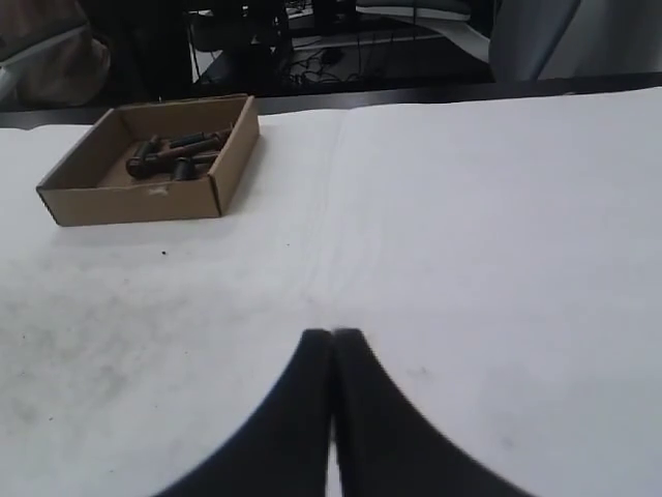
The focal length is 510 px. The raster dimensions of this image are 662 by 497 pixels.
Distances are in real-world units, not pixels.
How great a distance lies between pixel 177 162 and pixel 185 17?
1.215m

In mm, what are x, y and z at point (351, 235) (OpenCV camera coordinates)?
(13, 7, 371)

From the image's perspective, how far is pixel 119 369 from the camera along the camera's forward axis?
0.970 feet

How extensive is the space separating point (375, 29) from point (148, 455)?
8.302ft

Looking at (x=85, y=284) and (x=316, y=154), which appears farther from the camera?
(x=316, y=154)

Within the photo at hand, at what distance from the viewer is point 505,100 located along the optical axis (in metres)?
0.512

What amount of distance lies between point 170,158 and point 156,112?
95 millimetres

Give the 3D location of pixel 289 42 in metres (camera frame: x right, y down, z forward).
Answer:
(-0.200, -0.821, 2.284)

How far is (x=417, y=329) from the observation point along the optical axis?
29.6 centimetres

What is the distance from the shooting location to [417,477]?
6.4 centimetres

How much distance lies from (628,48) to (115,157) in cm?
69.0

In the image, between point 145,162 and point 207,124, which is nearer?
point 145,162

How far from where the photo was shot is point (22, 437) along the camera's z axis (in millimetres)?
266

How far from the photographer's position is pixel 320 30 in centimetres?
243.9

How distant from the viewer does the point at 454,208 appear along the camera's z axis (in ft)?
1.257

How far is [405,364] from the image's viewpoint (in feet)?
0.911

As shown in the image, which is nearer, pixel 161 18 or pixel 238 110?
pixel 238 110

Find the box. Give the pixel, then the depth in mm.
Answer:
(223,176), 415 mm
